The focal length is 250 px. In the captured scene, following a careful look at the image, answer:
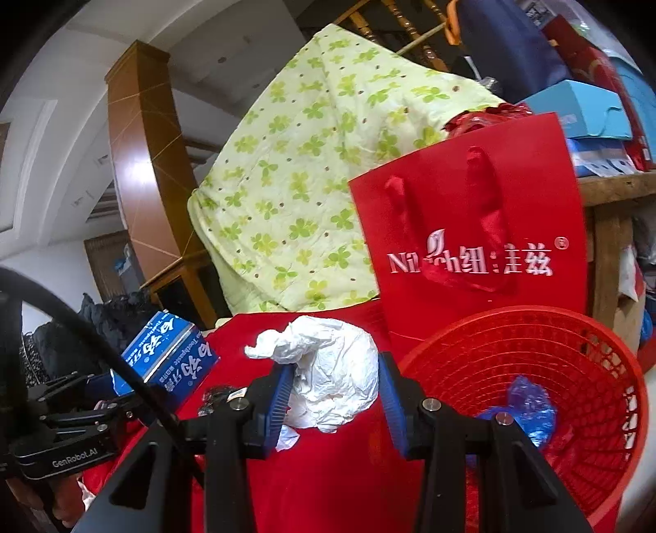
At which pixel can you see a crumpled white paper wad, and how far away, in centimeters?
(332, 369), 10.6 centimeters

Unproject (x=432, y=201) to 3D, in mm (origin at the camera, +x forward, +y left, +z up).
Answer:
(291, -128, 111)

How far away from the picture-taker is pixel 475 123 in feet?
0.934

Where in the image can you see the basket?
(582, 369)

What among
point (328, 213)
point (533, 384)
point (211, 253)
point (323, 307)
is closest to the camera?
point (533, 384)

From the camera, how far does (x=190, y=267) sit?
43.67 inches

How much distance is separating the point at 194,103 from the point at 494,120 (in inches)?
122.75

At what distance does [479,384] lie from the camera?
243 millimetres

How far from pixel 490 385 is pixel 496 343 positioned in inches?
2.20

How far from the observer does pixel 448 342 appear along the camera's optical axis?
235mm

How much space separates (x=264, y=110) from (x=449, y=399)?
136.9 centimetres

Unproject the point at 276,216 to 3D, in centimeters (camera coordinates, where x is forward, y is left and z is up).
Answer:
(111.6, 25.9, 33.6)

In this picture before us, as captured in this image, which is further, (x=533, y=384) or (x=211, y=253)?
(x=211, y=253)

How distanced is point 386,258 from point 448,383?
232 millimetres

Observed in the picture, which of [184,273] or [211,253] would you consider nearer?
[184,273]

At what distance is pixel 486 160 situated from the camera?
0.204m

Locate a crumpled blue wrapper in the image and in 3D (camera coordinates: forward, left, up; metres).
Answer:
[529, 406], at (0.179, -0.204, -0.122)

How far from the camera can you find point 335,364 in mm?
107

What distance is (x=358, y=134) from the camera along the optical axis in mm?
723

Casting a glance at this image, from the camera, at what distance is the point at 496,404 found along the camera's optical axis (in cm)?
23.8
